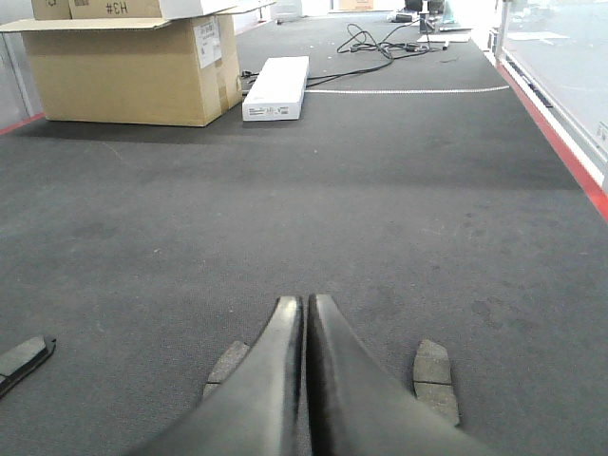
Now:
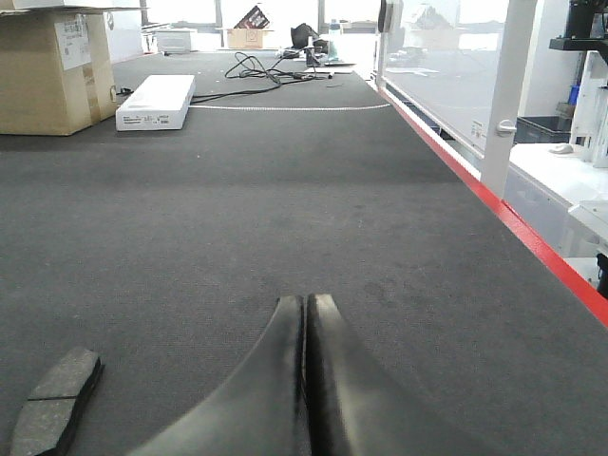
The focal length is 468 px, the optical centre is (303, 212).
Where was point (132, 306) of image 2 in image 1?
[272, 306]
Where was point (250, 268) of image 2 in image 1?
[367, 276]
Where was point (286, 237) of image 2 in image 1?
[398, 245]
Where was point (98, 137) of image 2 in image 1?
[228, 128]
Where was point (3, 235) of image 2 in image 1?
[167, 230]
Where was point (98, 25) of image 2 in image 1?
[227, 21]
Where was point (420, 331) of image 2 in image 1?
[522, 355]
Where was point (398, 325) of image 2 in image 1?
[502, 347]
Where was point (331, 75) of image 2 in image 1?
[445, 45]
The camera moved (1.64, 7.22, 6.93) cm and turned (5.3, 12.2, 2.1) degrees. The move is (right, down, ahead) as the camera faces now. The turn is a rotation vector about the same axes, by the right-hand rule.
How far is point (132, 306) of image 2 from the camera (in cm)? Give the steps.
Match in image 1: (272, 306)
Lens distortion: small
Corrected for the turn = (272, 306) rotated by (-5.3, -12.2, -2.1) degrees = (171, 360)
Parallax in y = 360 - 306 = 54 px
Pixels from centre = 360 - 212 = 148 px
Depth = (focal length * move down - pixels from centre * move ahead) / parallax = (468 * 7.22 - 148 * 6.93) / 54 = (3378.96 - 1025.64) / 54 = 2353.32 / 54 = 43.6 cm
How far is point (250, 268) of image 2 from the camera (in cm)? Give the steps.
Match in image 1: (367, 276)
Lens distortion: small
Corrected for the turn = (367, 276) rotated by (-5.3, -12.2, -2.1) degrees = (270, 320)
Parallax in y = 320 - 268 = 52 px
Pixels from centre = 320 - 212 = 108 px
Depth = (focal length * move down - pixels from centre * move ahead) / parallax = (468 * 7.22 - 108 * 6.93) / 52 = (3378.96 - 748.44) / 52 = 2630.52 / 52 = 50.6 cm
